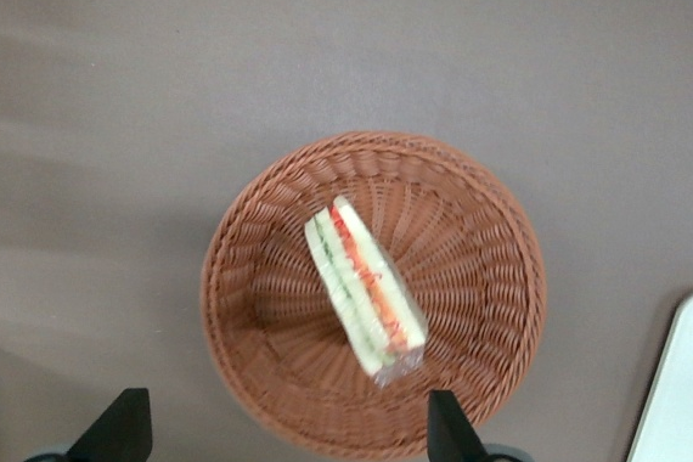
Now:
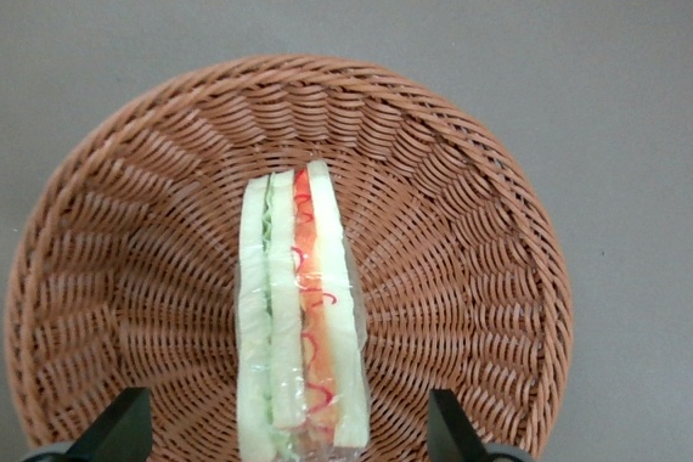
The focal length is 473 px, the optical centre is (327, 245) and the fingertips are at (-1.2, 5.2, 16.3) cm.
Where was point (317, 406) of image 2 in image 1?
[392, 333]
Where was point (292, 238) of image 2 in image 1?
[344, 251]
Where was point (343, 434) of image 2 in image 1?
[411, 346]
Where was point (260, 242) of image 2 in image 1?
[327, 260]
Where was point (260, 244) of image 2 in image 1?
[328, 262]
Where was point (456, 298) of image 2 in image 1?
[473, 265]
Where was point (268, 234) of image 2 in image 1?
[329, 253]
